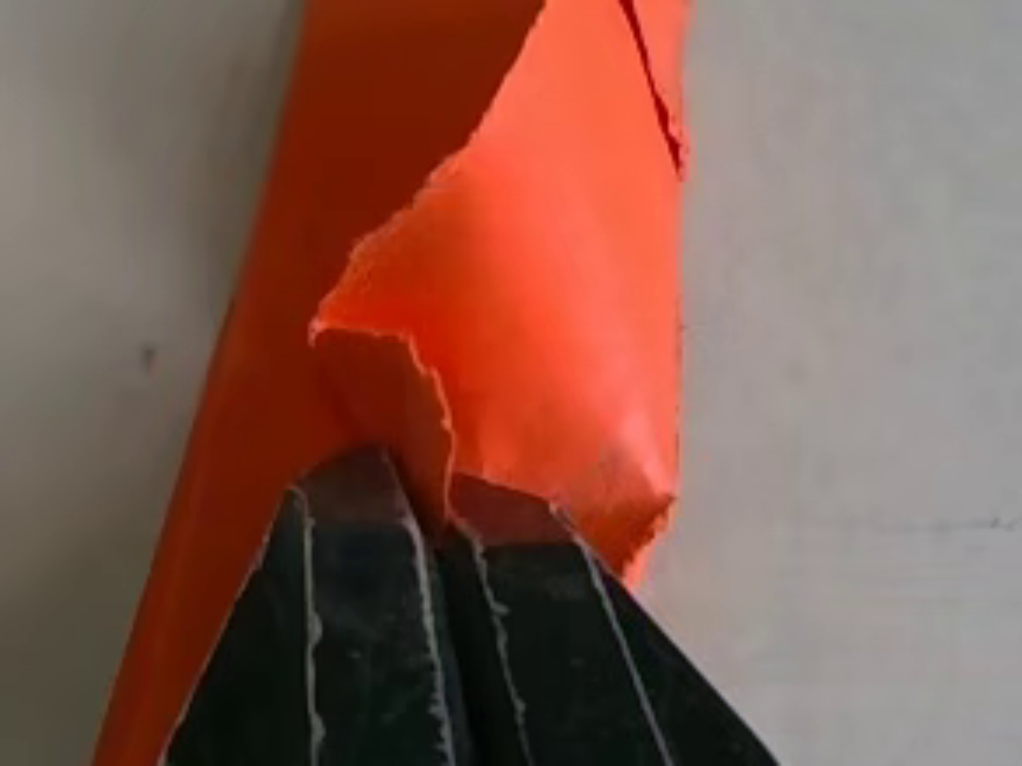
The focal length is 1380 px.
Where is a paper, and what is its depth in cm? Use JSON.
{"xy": [453, 299], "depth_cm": 10.1}
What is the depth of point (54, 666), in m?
0.09
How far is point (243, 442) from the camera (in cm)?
10.7
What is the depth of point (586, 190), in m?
0.11
